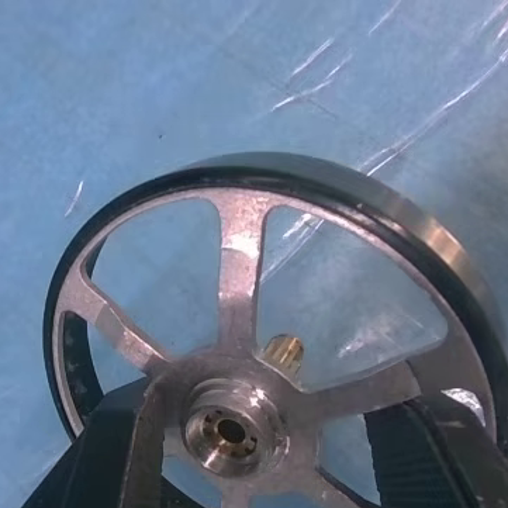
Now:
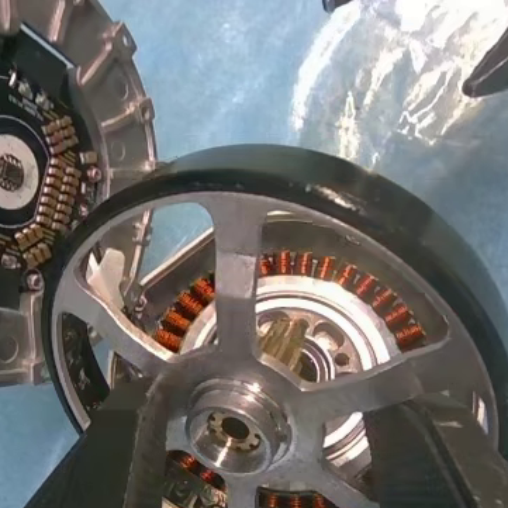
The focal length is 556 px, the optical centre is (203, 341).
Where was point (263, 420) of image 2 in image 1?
moved
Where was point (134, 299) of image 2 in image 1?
moved
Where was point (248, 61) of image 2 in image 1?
out of view
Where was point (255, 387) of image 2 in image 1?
moved
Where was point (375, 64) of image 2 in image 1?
out of view
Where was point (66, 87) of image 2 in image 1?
out of view
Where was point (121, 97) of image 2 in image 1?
out of view
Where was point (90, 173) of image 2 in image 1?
out of view
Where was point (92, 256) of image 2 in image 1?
moved
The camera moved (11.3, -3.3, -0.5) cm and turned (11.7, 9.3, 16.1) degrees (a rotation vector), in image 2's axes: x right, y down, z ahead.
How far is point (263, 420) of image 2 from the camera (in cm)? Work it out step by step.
In image 1: it moved, so can't triangulate
Depth by eye ≈ 9.6 cm
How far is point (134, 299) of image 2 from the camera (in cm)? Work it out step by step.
In image 1: it moved, so can't triangulate
Depth by eye ≈ 13.5 cm
